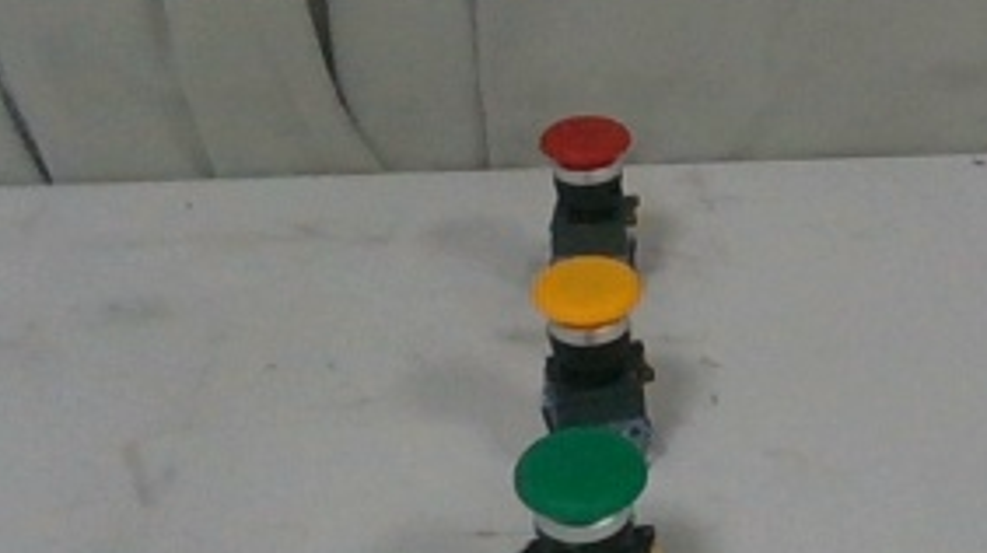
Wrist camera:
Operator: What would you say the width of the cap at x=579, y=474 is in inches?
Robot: Roughly 1.4 inches
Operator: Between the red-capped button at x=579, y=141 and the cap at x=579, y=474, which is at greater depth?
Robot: The red-capped button
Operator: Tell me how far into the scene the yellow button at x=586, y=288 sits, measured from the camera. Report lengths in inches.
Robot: Roughly 18.7 inches
